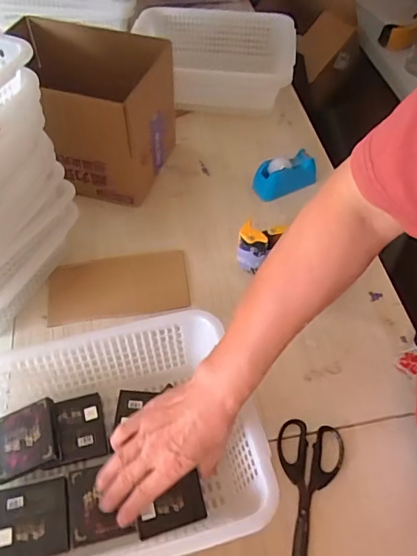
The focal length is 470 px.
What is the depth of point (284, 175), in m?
0.86
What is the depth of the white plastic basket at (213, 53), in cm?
106.9
